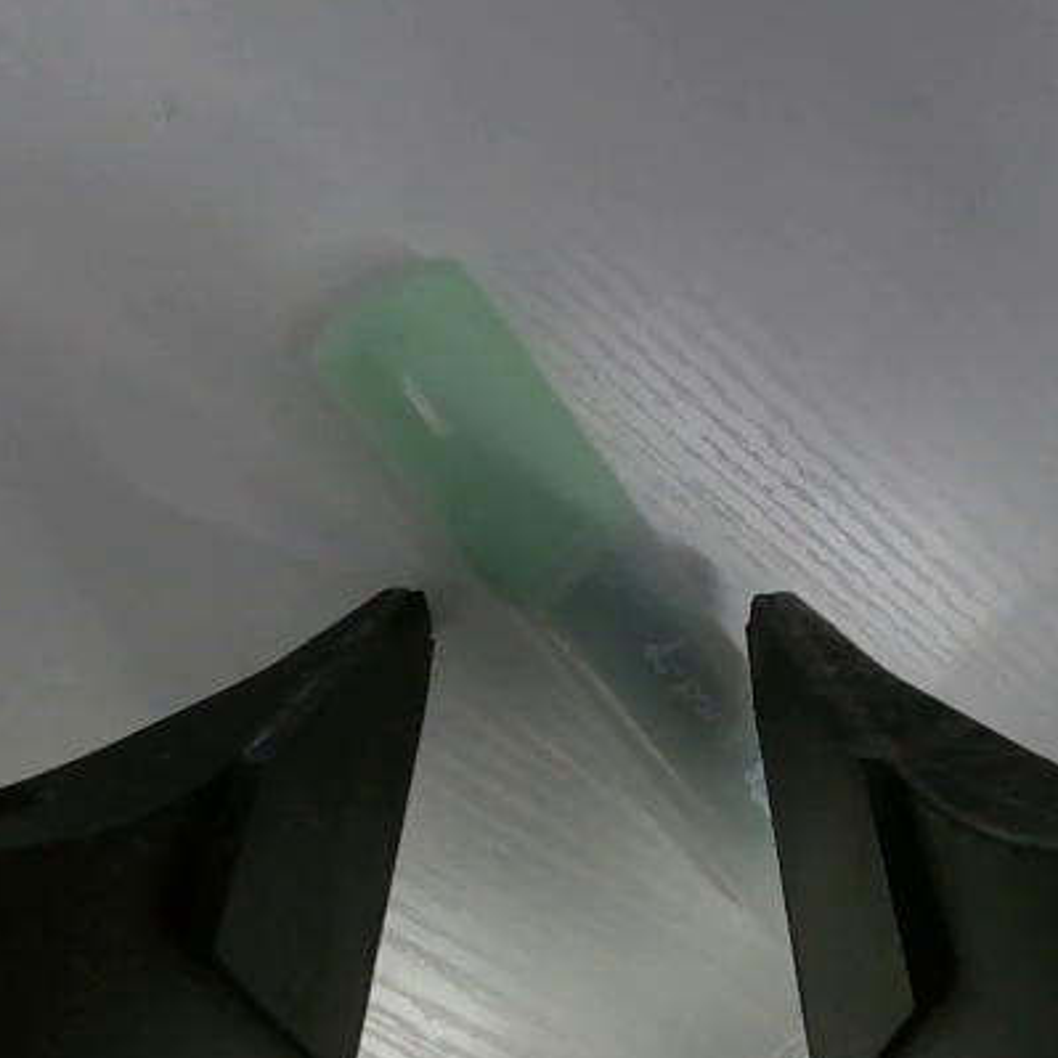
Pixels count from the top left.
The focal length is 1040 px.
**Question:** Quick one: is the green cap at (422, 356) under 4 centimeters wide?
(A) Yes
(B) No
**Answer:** A

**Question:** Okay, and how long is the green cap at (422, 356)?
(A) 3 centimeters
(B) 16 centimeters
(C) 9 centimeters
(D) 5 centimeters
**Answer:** D

